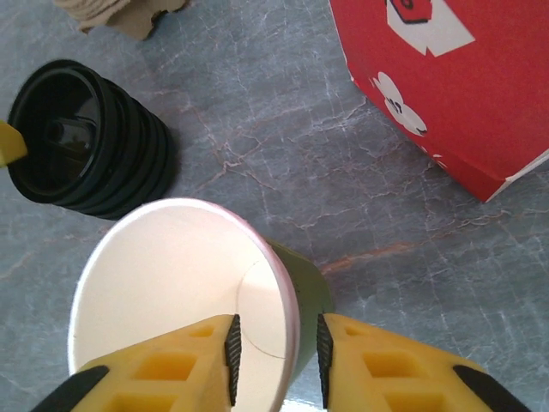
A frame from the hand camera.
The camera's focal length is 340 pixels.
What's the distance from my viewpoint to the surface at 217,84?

Looks like 263 millimetres.

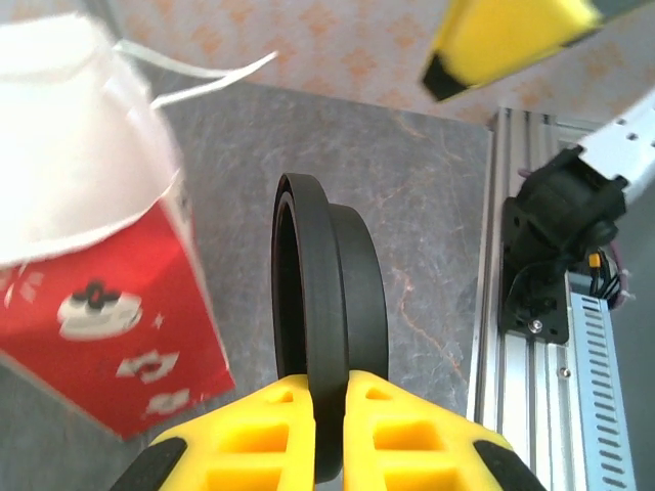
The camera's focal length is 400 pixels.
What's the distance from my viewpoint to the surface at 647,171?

Looks like 332 millimetres.

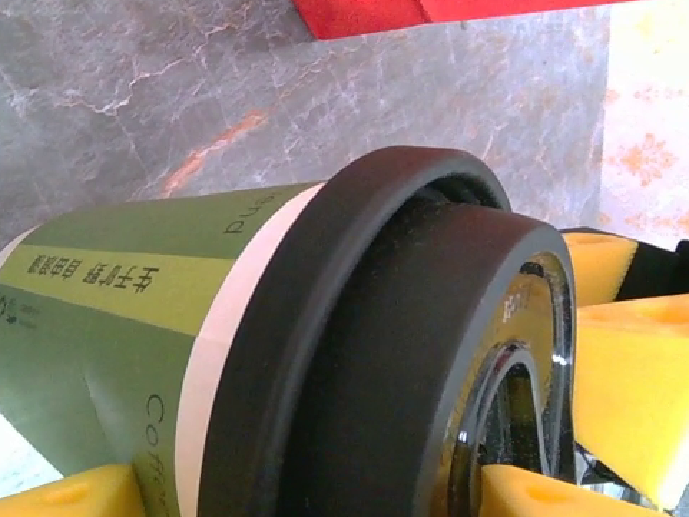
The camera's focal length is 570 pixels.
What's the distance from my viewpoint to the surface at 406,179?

Looks like 79 millimetres.

